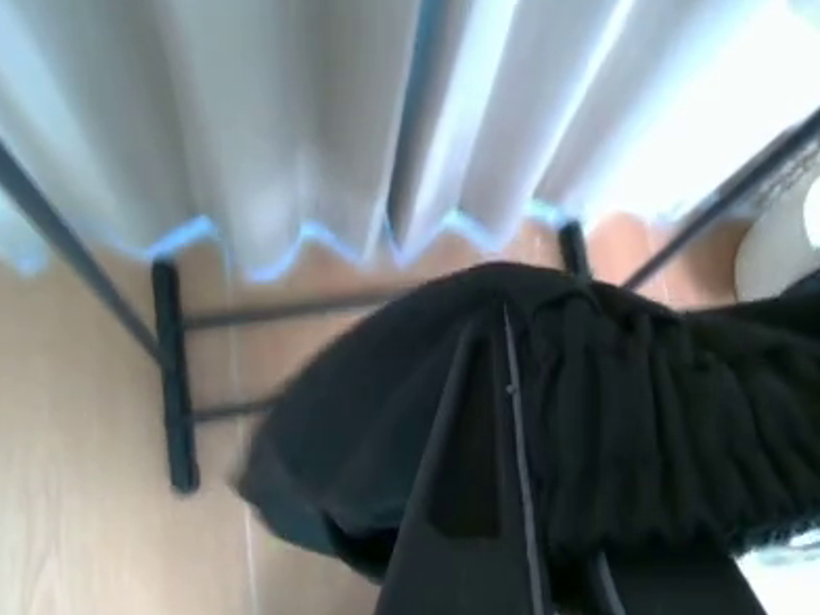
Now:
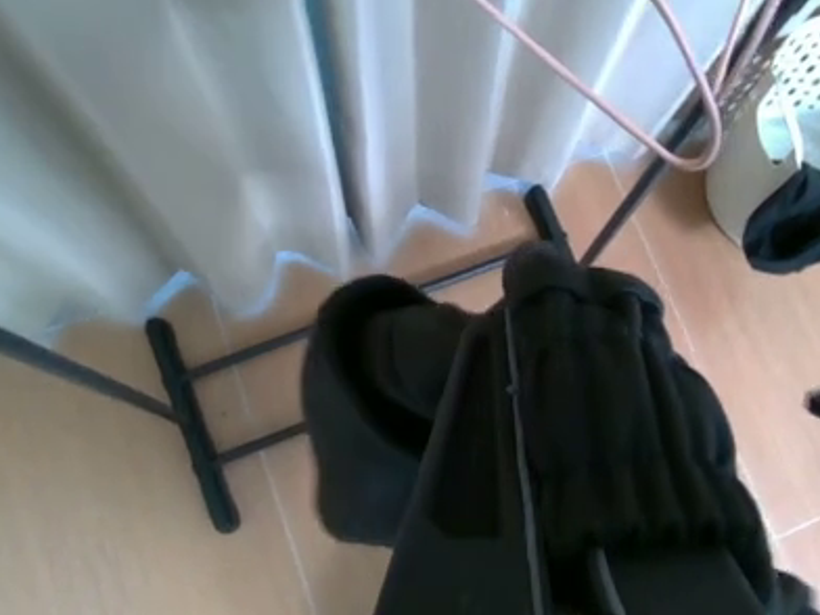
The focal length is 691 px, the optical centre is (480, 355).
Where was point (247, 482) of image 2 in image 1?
[217, 445]
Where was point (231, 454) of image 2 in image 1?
[206, 414]
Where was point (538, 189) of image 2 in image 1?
[575, 225]
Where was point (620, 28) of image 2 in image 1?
[705, 73]
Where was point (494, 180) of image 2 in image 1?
[535, 206]
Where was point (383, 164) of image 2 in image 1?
[441, 152]
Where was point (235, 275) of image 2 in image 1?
[260, 232]
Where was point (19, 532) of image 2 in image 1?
out of view
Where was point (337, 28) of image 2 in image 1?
out of view
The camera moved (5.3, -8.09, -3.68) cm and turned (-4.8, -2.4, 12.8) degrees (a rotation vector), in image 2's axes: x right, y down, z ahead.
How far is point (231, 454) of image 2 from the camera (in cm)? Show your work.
Same point in image 1: (206, 414)
Lens distortion: small
Without the rotation = (206, 414) rotated by (4.8, 2.4, -12.8) degrees = (254, 411)
Parallax in y = 411 − 454 = -43 px
Pixels from centre = 411 − 355 = 56 px
Depth = (focal length × move down − pixels from centre × move ahead) / parallax = (691 × (-8.09) − 56 × (-3.68)) / (-43) = (-5590.19 − (-206.08)) / (-43) = -5384.11 / (-43) = 125.2 cm
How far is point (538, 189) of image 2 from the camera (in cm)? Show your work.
Same point in image 1: (575, 225)
Lens distortion: small
Without the rotation = (575, 225) rotated by (4.8, 2.4, -12.8) degrees = (568, 142)
Parallax in y = 142 − 189 = -47 px
Pixels from centre = 142 − 355 = -213 px
Depth = (focal length × move down − pixels from centre × move ahead) / parallax = (691 × (-8.09) − (-213) × (-3.68)) / (-47) = (-5590.19 − 783.84) / (-47) = -6374.03 / (-47) = 135.6 cm
